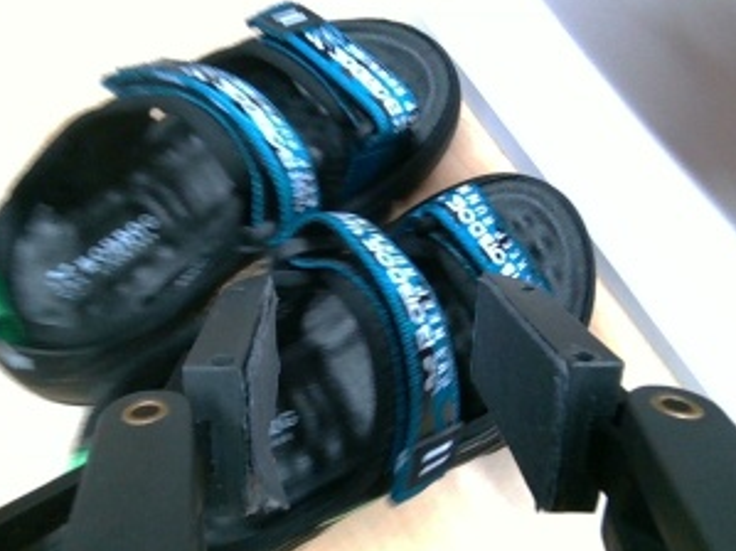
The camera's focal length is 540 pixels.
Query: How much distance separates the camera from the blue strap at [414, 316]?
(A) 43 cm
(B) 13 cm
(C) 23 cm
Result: B
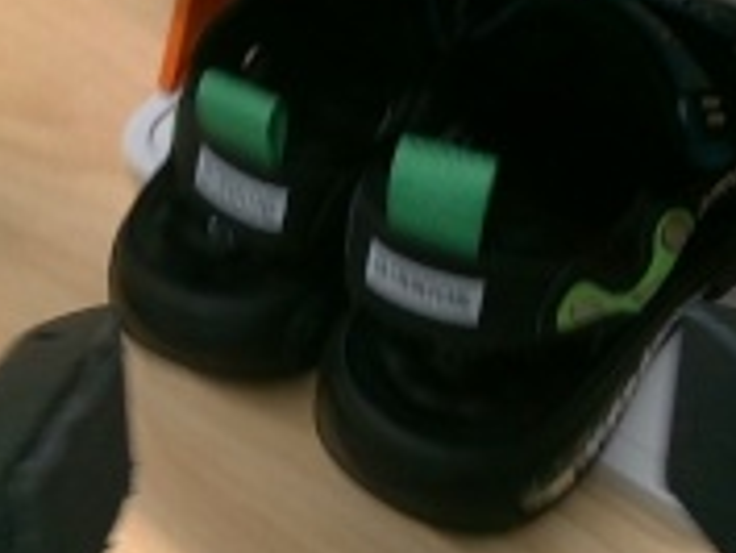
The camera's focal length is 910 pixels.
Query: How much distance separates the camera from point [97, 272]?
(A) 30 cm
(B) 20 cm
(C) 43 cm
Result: A
